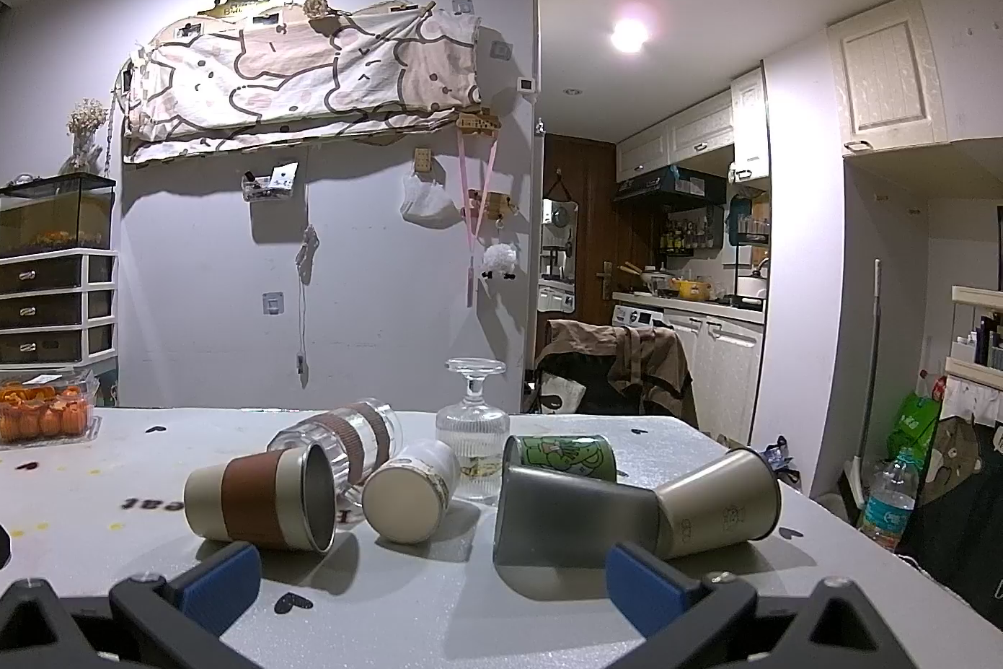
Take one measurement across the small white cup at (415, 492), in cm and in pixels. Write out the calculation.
Physical span ≈ 6.0 cm
Edge pixels: (389, 460), (440, 522)
Apparent span = sqrt((440 - 389)^2 + (522 - 460)^2) = 80 px
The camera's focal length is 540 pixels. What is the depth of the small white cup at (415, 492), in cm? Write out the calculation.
Depth = focal length * physical span / apparent span = 540 * 6.0 / 80 = 40.5 cm
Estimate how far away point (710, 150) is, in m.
2.127
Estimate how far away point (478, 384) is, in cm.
50.4
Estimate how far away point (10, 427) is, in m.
0.550
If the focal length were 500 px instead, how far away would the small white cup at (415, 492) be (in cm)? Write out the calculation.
Depth = focal length * physical span / apparent span = 500 * 6.0 / 80 = 37.5 cm
